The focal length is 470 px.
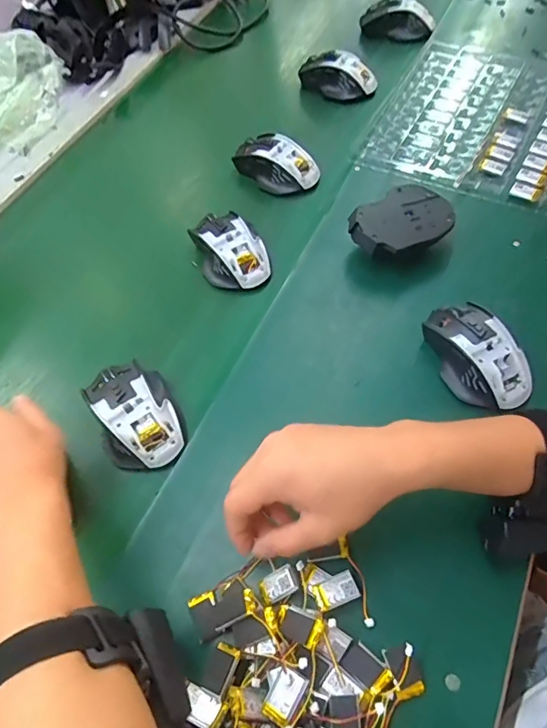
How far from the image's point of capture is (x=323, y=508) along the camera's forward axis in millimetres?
277

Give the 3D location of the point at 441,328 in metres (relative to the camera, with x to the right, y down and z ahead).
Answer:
(0.159, -0.032, 0.440)

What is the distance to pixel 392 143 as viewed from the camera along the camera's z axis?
0.645 metres

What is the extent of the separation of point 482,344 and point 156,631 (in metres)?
0.341

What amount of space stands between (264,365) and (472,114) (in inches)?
19.13

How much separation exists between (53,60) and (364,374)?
0.713 m

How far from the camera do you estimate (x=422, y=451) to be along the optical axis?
11.02 inches

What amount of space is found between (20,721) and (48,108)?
2.697 ft

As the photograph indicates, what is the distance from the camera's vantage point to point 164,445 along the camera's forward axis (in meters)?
0.416

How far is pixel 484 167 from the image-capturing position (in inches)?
23.34

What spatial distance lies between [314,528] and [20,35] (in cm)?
84.6

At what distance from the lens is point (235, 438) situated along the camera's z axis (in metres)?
0.433

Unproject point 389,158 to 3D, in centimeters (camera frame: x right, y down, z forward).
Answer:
(15.2, -26.1, 63.1)

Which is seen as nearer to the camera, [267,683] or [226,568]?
[267,683]

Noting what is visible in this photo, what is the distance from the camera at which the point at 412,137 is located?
0.648 m

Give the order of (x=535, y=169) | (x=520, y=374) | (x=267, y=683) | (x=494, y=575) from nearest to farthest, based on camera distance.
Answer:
(x=267, y=683)
(x=494, y=575)
(x=520, y=374)
(x=535, y=169)

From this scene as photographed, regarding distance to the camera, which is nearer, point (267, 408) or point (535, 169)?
point (267, 408)

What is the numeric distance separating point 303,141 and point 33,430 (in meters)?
0.656

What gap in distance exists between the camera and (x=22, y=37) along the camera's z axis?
2.506 ft

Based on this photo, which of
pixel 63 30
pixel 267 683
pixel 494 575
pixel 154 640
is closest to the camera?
pixel 154 640

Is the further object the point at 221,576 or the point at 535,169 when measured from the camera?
the point at 535,169

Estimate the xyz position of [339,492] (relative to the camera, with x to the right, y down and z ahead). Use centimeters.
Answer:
(4.0, 7.9, 27.5)

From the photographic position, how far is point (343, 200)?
1.964ft
